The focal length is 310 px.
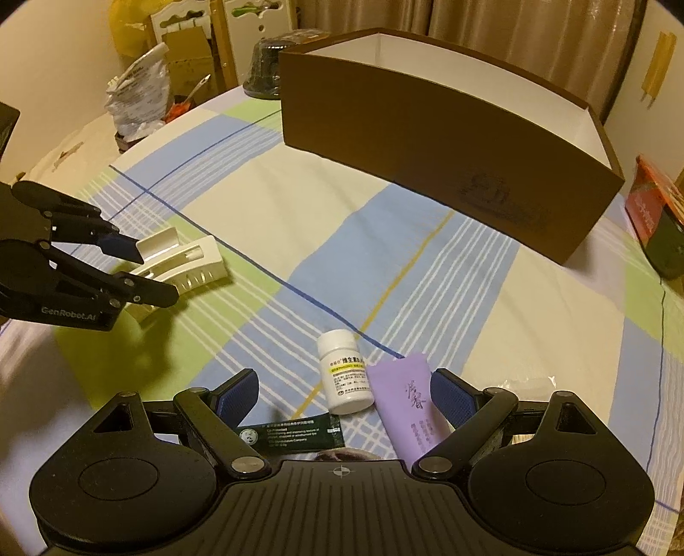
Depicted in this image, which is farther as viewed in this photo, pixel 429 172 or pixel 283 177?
pixel 283 177

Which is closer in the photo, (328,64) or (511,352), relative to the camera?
(511,352)

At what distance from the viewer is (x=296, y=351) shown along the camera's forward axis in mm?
203

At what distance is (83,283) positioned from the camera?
0.412 ft

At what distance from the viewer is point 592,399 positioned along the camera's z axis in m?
0.185

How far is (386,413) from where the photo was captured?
172 mm

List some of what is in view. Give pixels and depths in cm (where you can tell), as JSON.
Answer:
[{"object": "orange-black box", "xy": [658, 214]}, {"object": "dark green tube", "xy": [295, 434], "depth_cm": 16.4}, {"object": "purple tube", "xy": [411, 402], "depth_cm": 17.4}, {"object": "white pill bottle", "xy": [346, 372], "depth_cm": 17.0}]

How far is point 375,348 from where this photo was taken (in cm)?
20.7

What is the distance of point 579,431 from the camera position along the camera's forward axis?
0.065 m

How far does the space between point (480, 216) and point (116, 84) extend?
1.123 m

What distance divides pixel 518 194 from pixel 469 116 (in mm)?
79

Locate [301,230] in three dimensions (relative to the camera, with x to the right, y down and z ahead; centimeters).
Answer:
(-3.4, -5.5, 26.2)

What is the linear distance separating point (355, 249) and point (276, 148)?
0.175m

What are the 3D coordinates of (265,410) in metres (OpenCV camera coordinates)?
(-0.046, 0.069, 0.180)

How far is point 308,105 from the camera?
0.275 meters

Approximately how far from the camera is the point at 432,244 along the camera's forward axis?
26.0cm

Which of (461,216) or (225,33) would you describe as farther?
(225,33)

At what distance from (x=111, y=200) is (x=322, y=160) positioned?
24.7 cm
